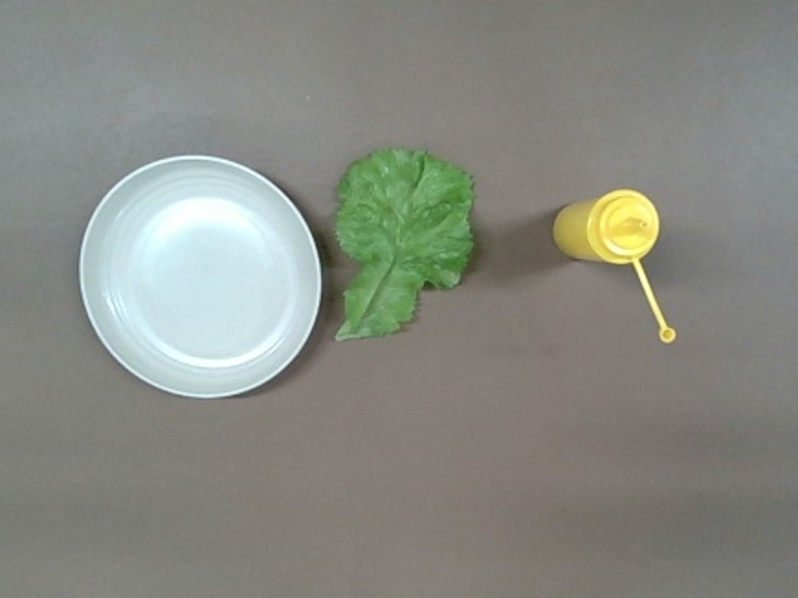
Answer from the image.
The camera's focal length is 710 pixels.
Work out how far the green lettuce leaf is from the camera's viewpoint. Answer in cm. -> About 57.6 cm.
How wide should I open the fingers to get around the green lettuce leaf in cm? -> About 10.7 cm.
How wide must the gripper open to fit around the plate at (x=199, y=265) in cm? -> About 20.1 cm.
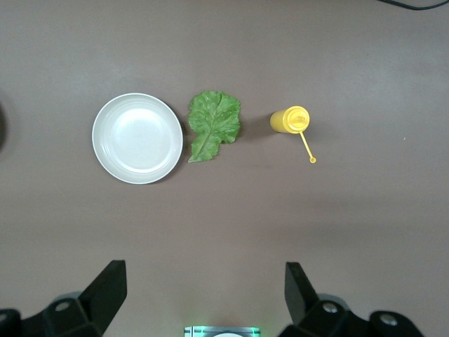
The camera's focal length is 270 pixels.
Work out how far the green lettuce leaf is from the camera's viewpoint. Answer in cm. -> About 58.7 cm.
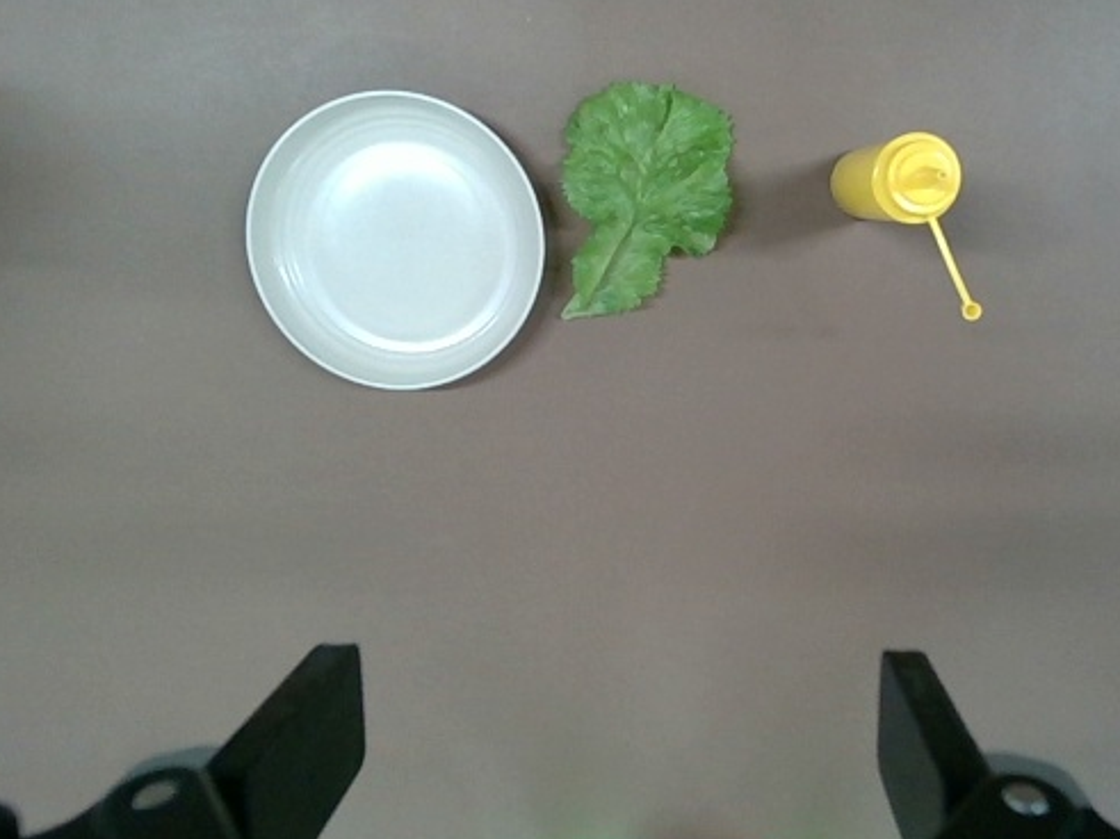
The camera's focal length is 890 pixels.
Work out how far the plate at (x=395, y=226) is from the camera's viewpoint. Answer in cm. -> About 60.5 cm.
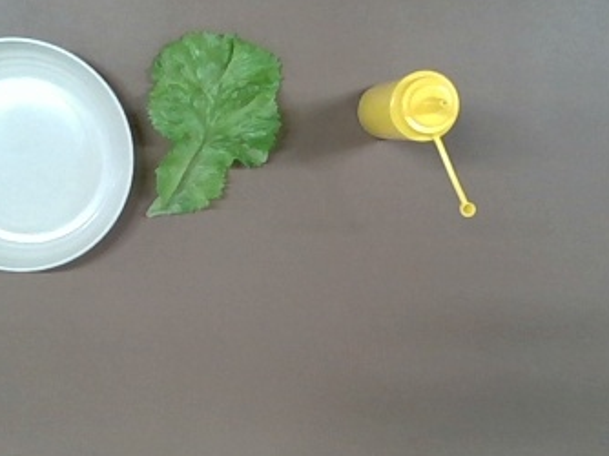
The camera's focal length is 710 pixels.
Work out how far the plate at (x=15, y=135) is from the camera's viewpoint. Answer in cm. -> About 61.6 cm.
